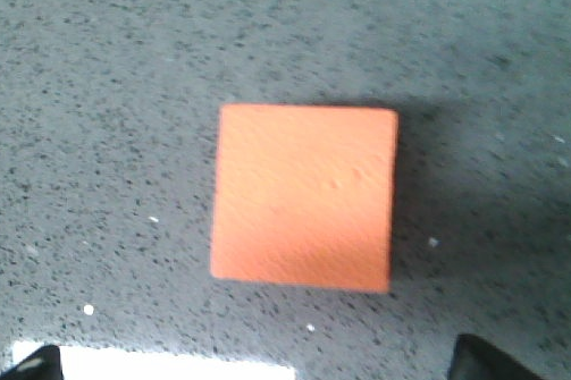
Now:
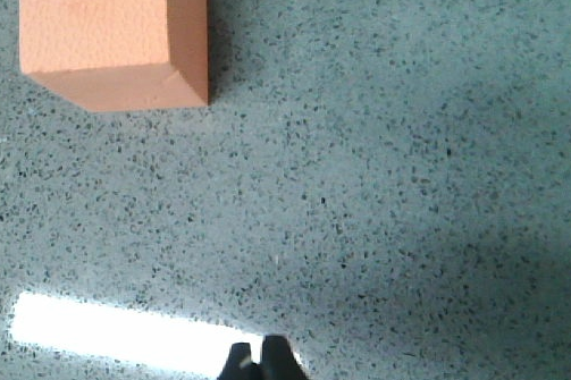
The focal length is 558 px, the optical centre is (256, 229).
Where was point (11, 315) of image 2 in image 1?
out of view
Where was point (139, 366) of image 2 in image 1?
out of view
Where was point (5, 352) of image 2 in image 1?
out of view
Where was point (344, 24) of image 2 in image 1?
[109, 223]
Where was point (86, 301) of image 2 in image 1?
out of view
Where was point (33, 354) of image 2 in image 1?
out of view
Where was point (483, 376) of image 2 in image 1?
out of view
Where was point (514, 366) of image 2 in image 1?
out of view
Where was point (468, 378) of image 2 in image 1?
out of view
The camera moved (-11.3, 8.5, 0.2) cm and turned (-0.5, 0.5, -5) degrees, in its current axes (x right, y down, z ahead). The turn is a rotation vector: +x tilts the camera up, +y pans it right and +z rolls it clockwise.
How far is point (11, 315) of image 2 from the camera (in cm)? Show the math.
In image 1: out of view, so can't triangulate
Depth by eye: about 27.9 cm
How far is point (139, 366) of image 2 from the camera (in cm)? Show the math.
In image 1: out of view, so can't triangulate
Depth by eye: about 26.8 cm
